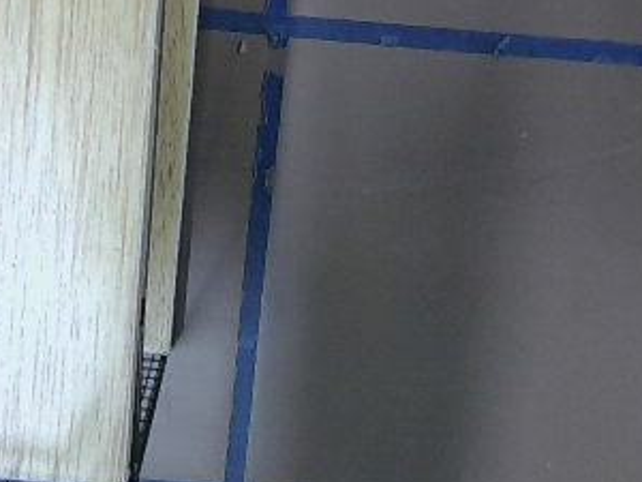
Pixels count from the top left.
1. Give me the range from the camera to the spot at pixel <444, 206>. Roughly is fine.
Maybe 486 mm.
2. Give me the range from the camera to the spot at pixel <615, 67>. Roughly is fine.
Maybe 478 mm.
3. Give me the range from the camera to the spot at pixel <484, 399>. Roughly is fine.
Maybe 508 mm.
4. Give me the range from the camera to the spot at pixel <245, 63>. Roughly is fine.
Maybe 464 mm.
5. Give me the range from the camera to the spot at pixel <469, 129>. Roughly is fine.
Maybe 479 mm.
